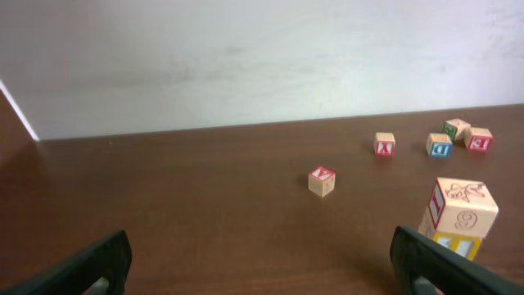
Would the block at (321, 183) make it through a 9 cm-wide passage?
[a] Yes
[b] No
[a] Yes

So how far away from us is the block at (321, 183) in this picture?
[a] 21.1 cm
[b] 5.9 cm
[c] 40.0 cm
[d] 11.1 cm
[c] 40.0 cm

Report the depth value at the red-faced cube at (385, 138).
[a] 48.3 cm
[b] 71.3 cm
[a] 48.3 cm

